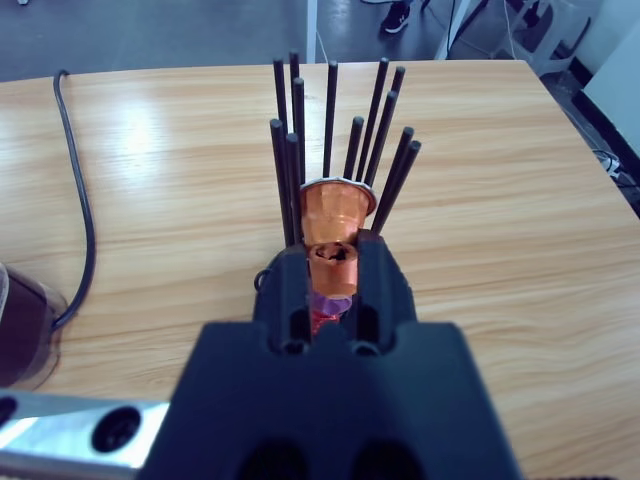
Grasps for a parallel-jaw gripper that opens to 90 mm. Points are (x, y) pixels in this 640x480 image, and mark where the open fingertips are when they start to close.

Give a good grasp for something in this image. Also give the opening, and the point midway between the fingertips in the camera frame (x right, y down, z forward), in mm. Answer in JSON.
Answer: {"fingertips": [[348, 116], [393, 125]], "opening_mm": 28, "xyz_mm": [26, -81, 180]}

